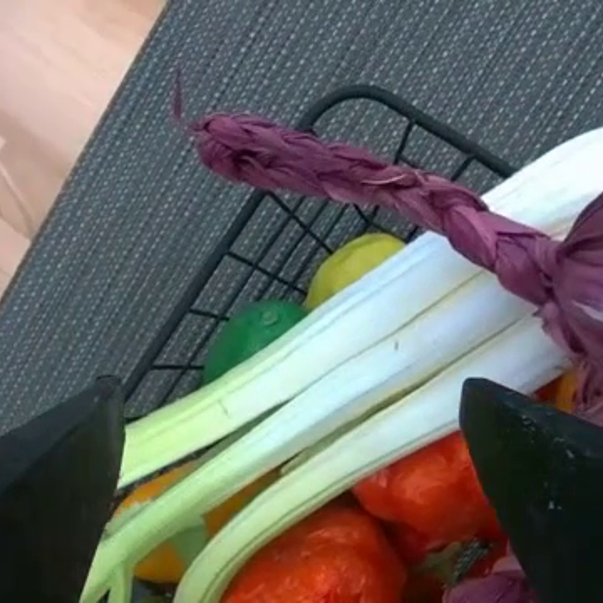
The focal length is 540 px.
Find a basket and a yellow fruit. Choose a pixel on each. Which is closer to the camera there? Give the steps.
Basket: pixel (290, 228), depth: about 33.2 cm
Yellow fruit: pixel (367, 250), depth: about 26.6 cm
Depths: 26.6 < 33.2
Closer: yellow fruit
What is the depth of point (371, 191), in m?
0.151
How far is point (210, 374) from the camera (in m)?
0.233
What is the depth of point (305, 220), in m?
0.330
